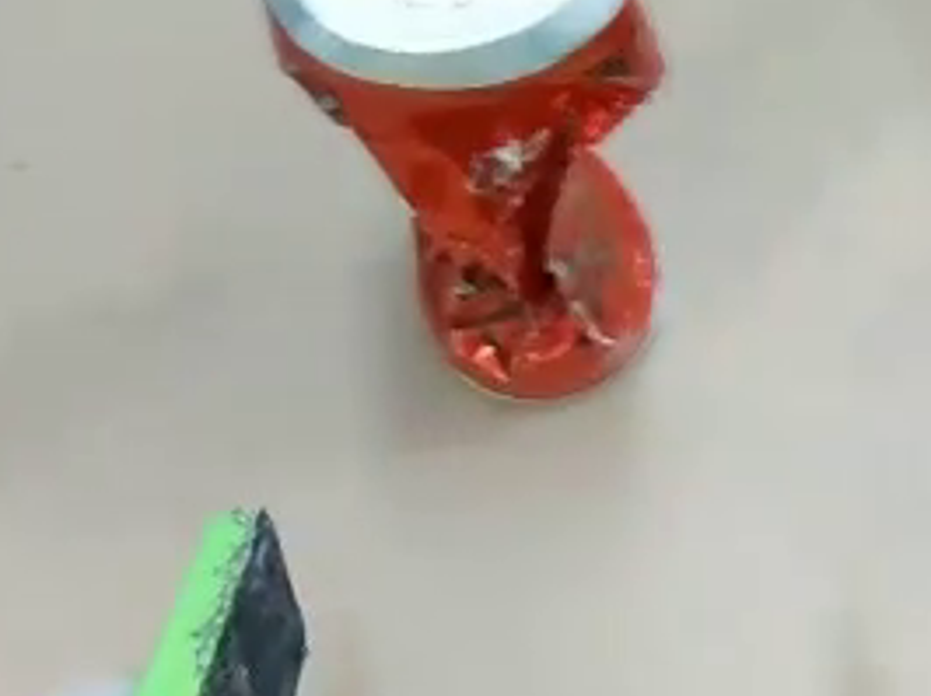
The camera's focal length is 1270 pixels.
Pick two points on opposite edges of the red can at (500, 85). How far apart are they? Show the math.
Real size ≈ 4.6 cm
Endpoints: (340, 124), (657, 49)
Size in pixels = √((657 − 340)² + (124 − 49)²) = 326 px
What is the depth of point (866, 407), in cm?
24.1
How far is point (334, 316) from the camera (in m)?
0.276
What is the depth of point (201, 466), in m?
0.265
